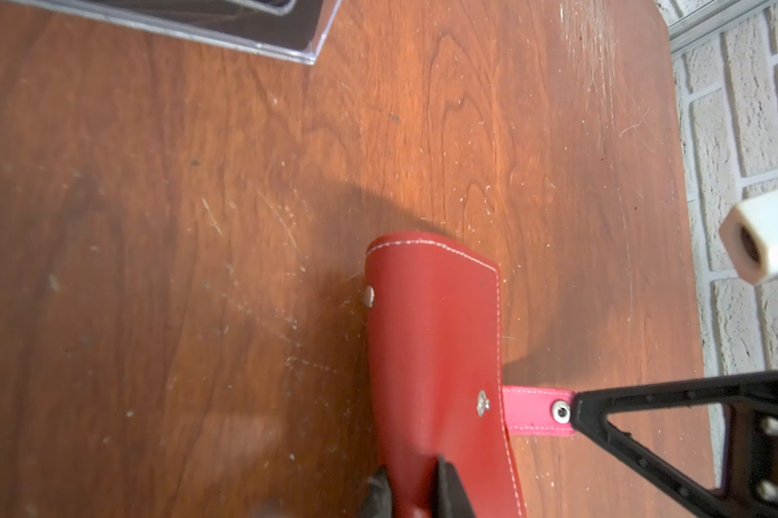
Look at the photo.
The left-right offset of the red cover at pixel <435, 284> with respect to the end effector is 7 mm right.
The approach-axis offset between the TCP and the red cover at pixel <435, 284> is 27 mm.
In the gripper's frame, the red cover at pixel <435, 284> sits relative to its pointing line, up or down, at 45 mm up.
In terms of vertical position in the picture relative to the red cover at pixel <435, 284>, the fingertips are further down.
